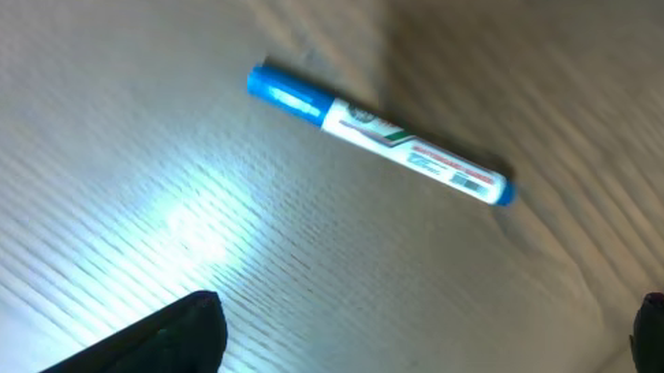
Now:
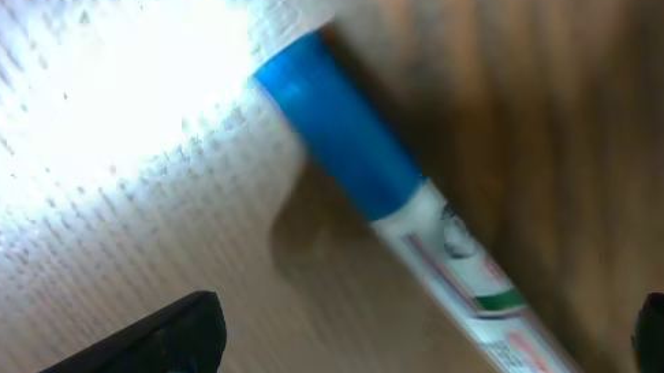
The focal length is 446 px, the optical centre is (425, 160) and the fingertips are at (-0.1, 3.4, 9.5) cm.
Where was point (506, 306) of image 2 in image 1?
[403, 136]
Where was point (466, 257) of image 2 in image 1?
[370, 121]
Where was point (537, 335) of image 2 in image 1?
[429, 146]
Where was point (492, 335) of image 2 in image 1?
[406, 152]
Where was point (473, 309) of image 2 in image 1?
[385, 143]
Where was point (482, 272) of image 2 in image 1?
[382, 125]
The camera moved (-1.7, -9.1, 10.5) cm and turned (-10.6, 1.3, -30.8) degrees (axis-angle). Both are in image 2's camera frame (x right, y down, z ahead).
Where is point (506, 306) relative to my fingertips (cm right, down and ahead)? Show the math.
In image 1: (403, 136)
Lens distortion: small
Without the rotation = (403, 136) rotated by (10.6, -1.3, 30.8) degrees = (431, 44)
Shift in y = 44 - 306 = -262 px
Pixels from centre = 44 - 160 = -116 px
Depth = (focal length * move down - pixels from centre * move ahead) / shift = (446 * (-9.1) - (-116) * 10.5) / (-262) = (-4058.6 - (-1218)) / (-262) = -2840.6 / (-262) = 10.8 cm
Right of the camera = (x - centre x) * depth / focal length = (506 - 425) * 10.8 / 446 = 2.0 cm
Down from the camera = (y - centre y) * depth / focal length = (306 - 160) * 10.8 / 446 = 3.5 cm
From the fingertips = (right, down, depth) - fingertips = (2.0, 3.5, 10.8) - (-0.1, 3.4, 9.5) = (2.1, 0.1, 1.3) cm
If I closed now, would that point be between the fingertips? maybe
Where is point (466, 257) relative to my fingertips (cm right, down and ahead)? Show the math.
In image 1: (370, 121)
Lens distortion: small
Without the rotation = (370, 121) rotated by (10.6, -1.3, 30.8) degrees = (409, 13)
Shift in y = 13 - 257 = -244 px
Pixels from centre = 13 - 160 = -147 px
Depth = (focal length * move down - pixels from centre * move ahead) / shift = (446 * (-9.1) - (-147) * 10.5) / (-244) = (-4058.6 - (-1543.5)) / (-244) = -2515.1 / (-244) = 10.3 cm
Right of the camera = (x - centre x) * depth / focal length = (466 - 425) * 10.3 / 446 = 0.9 cm
Down from the camera = (y - centre y) * depth / focal length = (257 - 160) * 10.3 / 446 = 2.2 cm
From the fingertips = (right, down, depth) - fingertips = (0.9, 2.2, 10.3) - (-0.1, 3.4, 9.5) = (1.0, -1.2, 0.8) cm
If I closed now, would that point be between the fingertips? maybe
